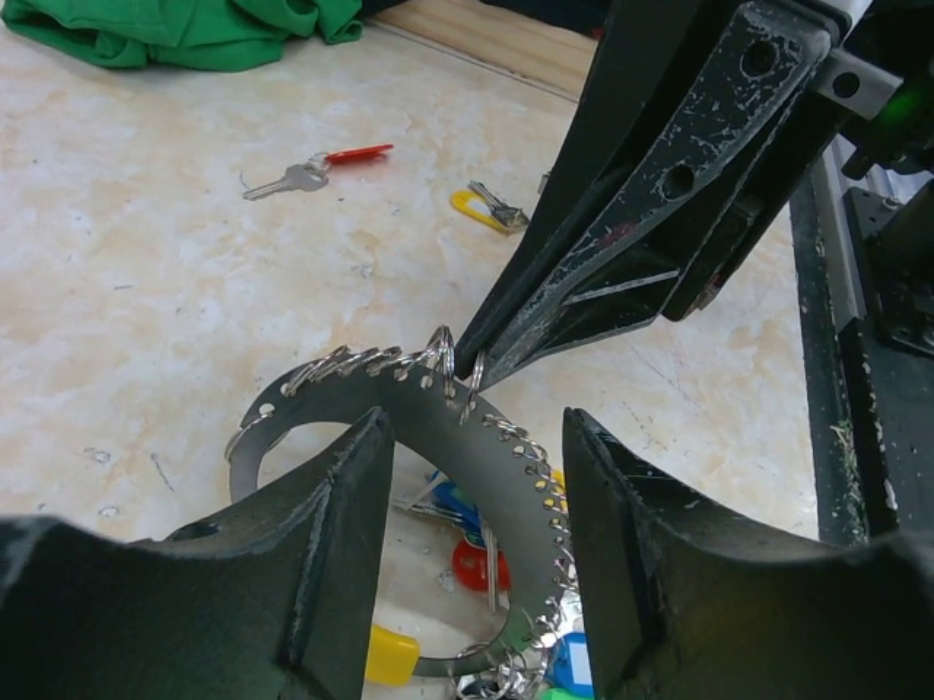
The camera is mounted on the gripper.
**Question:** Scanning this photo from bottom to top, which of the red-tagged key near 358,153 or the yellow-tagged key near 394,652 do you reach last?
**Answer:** the red-tagged key

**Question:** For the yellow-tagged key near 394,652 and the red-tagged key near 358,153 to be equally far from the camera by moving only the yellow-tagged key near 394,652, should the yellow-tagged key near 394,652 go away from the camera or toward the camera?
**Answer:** away from the camera

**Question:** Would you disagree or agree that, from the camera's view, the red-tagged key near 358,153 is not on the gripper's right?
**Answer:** agree

